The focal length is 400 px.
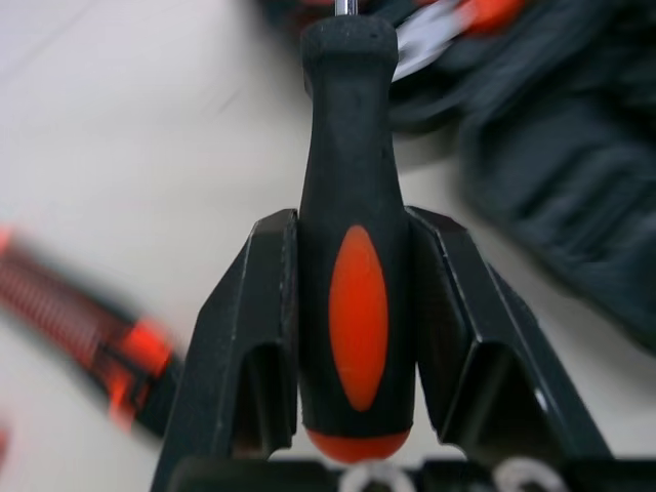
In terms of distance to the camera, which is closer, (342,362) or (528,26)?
(342,362)

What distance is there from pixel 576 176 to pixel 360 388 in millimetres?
143

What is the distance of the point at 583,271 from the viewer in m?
0.15

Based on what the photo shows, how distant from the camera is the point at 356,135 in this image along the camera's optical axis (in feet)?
0.27

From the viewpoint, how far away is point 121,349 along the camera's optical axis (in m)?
0.19

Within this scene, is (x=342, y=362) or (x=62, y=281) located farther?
(x=62, y=281)

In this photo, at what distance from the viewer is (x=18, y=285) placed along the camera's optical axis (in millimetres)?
216

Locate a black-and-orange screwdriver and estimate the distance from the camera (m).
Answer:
(355, 256), 0.074 m

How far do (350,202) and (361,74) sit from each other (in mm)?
30

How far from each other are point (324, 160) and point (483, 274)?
3.7 centimetres

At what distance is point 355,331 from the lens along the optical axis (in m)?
0.07

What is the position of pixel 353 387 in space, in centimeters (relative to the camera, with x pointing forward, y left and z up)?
(7.2, -0.4, -2.6)

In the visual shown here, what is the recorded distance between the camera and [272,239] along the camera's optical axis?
0.07 metres

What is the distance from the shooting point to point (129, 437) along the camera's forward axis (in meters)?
0.18

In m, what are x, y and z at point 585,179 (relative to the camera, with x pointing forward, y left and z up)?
(0.163, -0.105, 0.026)

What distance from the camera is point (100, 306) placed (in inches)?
7.95

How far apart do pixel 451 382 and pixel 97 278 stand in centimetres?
20.8

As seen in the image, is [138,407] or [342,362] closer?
[342,362]
